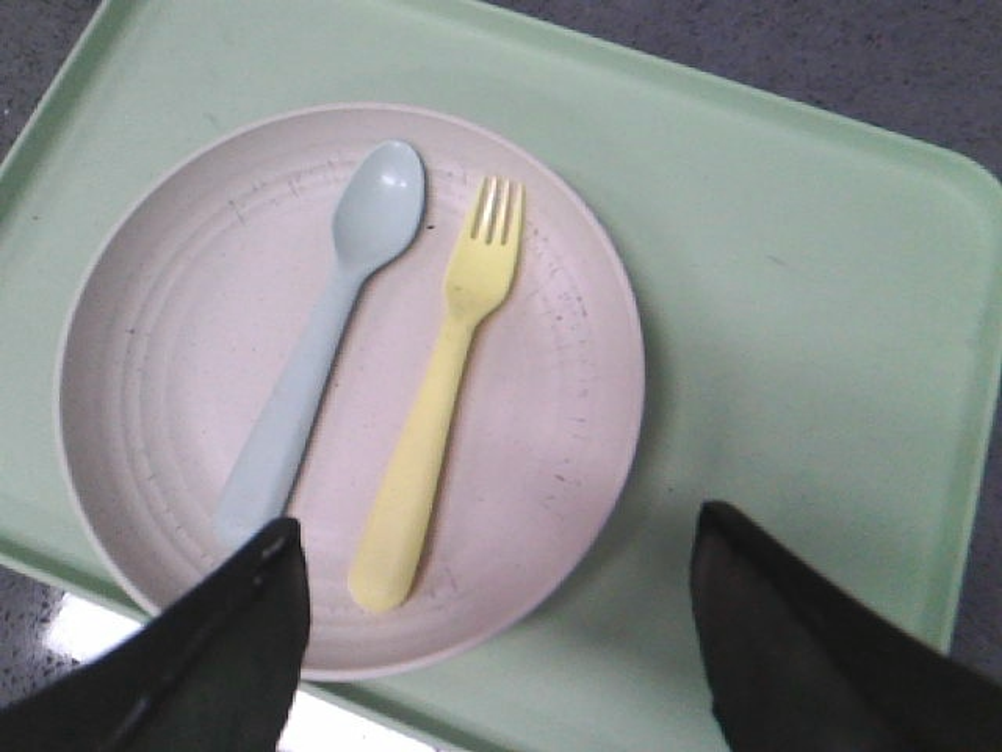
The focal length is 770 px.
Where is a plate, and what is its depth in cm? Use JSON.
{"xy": [199, 289], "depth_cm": 28.8}
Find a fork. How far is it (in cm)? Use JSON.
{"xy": [486, 254], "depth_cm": 28.9}
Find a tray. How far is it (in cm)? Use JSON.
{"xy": [811, 251], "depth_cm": 30.2}
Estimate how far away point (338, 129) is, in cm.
29.3
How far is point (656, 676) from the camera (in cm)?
26.0
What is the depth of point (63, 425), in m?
0.252
